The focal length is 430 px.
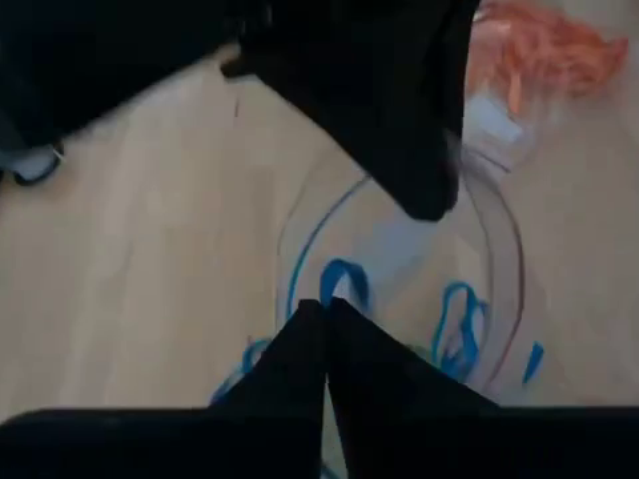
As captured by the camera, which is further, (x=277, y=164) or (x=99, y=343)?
(x=277, y=164)

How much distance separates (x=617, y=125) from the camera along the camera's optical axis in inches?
12.18

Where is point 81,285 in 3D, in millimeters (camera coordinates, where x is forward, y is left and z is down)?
(362, 208, 40)

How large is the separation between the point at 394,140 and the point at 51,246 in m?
0.394

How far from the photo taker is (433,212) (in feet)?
0.458

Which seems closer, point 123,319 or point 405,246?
point 405,246

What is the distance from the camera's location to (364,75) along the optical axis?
0.350 feet

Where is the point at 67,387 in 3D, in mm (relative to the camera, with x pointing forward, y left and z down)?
(314, 193, 114)

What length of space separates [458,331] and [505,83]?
0.194 meters

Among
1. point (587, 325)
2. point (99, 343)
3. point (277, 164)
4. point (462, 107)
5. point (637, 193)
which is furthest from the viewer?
point (277, 164)

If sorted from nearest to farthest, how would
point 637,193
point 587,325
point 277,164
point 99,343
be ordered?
point 587,325 < point 637,193 < point 99,343 < point 277,164

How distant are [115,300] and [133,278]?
0.023 meters

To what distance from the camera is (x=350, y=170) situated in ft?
1.144

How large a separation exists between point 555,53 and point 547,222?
133 millimetres

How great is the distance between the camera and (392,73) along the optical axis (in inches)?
4.04

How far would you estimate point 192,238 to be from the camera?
356mm

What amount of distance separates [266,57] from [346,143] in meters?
0.039

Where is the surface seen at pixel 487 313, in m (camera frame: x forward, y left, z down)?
(0.268, -0.102, 0.045)

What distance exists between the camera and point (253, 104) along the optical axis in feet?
1.382

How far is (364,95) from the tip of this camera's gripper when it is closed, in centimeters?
5.8

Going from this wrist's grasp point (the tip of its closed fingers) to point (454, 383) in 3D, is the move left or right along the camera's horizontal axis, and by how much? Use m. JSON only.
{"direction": "right", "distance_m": 0.018}

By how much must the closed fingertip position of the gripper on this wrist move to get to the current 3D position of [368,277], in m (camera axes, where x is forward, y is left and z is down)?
(0.190, -0.030, 0.006)

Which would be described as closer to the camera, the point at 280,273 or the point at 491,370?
the point at 491,370

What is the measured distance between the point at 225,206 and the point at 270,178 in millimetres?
45

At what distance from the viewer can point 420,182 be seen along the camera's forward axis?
13.0 cm

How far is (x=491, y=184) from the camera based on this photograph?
0.999 ft

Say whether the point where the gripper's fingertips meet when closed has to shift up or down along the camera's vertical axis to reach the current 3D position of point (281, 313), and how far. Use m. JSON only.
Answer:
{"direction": "down", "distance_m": 0.032}
